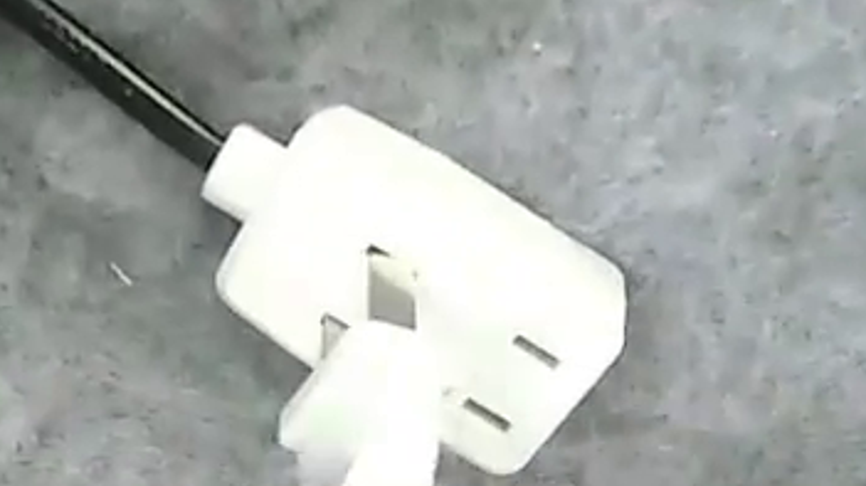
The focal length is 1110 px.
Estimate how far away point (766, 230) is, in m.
0.155
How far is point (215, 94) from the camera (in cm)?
15.1
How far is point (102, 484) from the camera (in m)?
0.182
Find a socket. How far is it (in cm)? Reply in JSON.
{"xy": [452, 267], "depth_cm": 14.3}
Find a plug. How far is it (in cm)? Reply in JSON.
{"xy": [371, 403], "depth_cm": 13.2}
